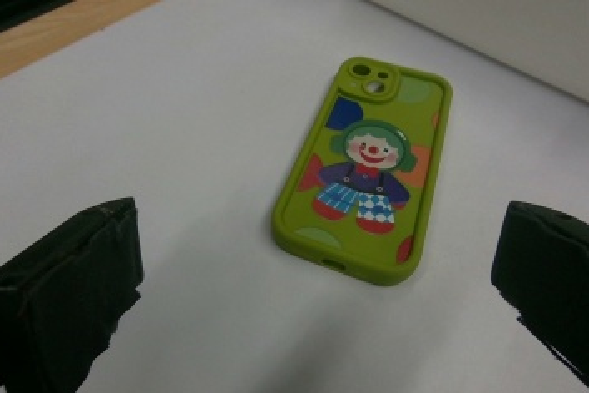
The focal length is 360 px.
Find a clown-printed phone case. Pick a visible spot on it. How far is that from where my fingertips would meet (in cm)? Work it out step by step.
Where the fingertips would meet: pixel (313, 224), depth ≈ 11.4 cm
Clown-printed phone case: pixel (355, 200), depth ≈ 18.8 cm
Ahead = object depth - fingertip depth = 18.8 - 11.4 = 7.4 cm
Right of the fingertips ≈ 2.8 cm
Down from the fingertips ≈ -0.7 cm
Total distance = √(ahead² + right² + down²) = √(7.4² + 2.8² + (-0.7)²) = 7.9 cm
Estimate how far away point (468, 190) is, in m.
0.204
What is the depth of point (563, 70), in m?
0.235
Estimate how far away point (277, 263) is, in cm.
18.1
